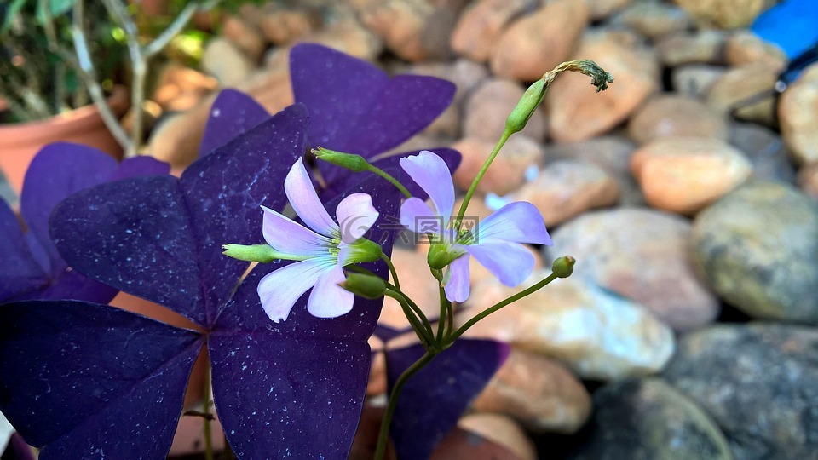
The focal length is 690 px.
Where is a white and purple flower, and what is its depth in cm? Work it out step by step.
Location: (314, 249)
Edge pixels: (285, 319), (302, 160)
Span in pixels = sqrt((302 - 285)**2 + (319 - 160)**2) = 160 px
Real span ~ 2.2 cm
Depth = focal length * real span / span in pixels = 690 * 2.2 / 160 = 9.5 cm
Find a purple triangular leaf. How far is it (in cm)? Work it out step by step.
Location: (181, 221)
Edge pixels: (82, 272), (302, 149)
Span in pixels = sqrt((302 - 82)**2 + (272 - 149)**2) = 252 px
Real span ~ 4.1 cm
Depth = focal length * real span / span in pixels = 690 * 4.1 / 252 = 11.2 cm
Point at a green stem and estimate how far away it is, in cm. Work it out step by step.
Location: (498, 307)
Edge pixels: (444, 342), (555, 274)
Span in pixels = sqrt((555 - 444)**2 + (342 - 274)**2) = 130 px
Real span ~ 1.9 cm
Depth = focal length * real span / span in pixels = 690 * 1.9 / 130 = 10.1 cm
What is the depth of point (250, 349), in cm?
10.6
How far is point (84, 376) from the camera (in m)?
0.108
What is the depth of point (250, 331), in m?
0.107
